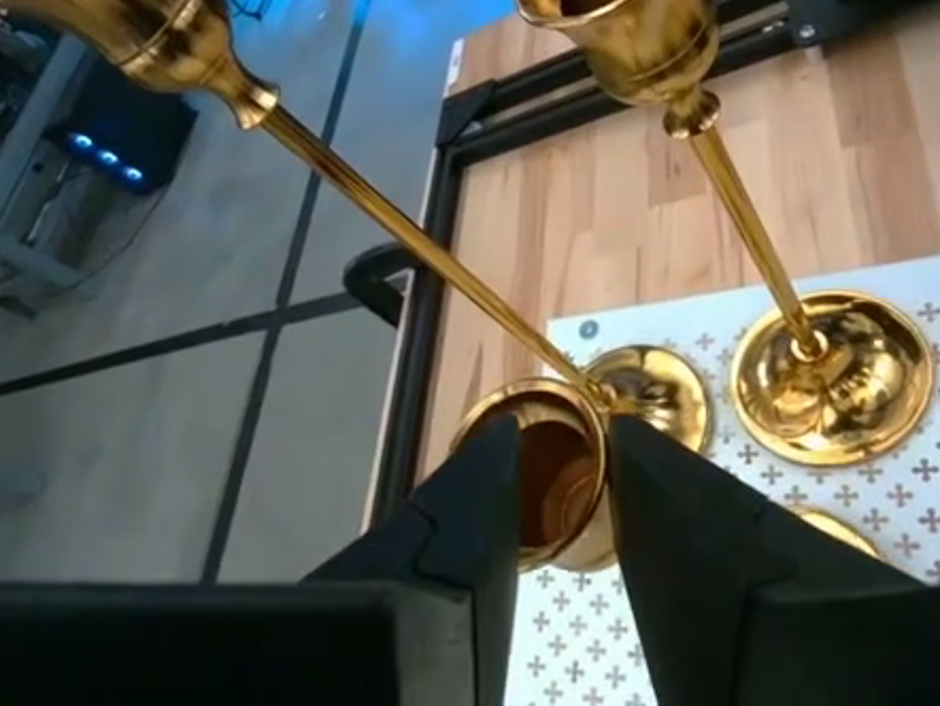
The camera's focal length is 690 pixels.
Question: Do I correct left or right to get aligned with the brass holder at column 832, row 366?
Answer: right

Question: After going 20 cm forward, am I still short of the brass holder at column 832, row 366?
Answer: No

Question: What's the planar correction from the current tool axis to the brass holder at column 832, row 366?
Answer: Right: 10.6 cm; down: 4.0 cm

